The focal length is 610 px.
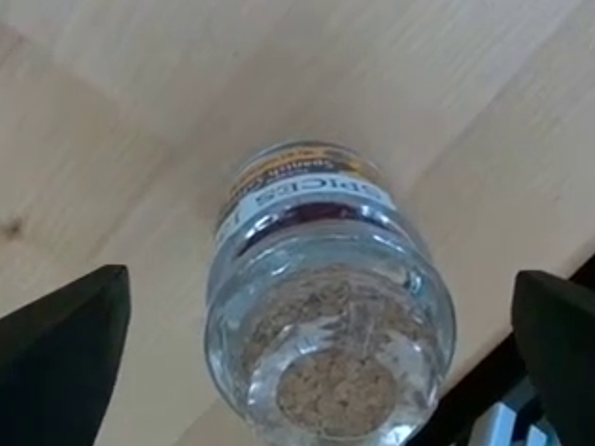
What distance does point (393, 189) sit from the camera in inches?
5.59

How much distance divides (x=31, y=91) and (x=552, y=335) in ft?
0.363

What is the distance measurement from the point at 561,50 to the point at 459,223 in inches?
1.74

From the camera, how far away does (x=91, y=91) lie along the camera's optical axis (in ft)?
0.420

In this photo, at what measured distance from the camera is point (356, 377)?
0.282 ft

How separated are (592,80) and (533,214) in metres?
0.033

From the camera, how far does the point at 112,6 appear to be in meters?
0.122

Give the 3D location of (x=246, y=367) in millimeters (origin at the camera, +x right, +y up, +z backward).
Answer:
(-7, -20, -87)

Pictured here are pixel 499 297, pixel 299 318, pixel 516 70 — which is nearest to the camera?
pixel 299 318

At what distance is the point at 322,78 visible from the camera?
13.1cm

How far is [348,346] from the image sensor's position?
0.085 m

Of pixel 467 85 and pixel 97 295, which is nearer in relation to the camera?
pixel 97 295

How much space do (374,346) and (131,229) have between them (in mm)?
76

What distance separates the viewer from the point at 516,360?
0.537 ft

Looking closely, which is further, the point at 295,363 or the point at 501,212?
the point at 501,212

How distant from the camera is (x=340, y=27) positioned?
5.00 inches

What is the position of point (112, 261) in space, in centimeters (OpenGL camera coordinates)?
(-4.4, -0.9, -14.3)
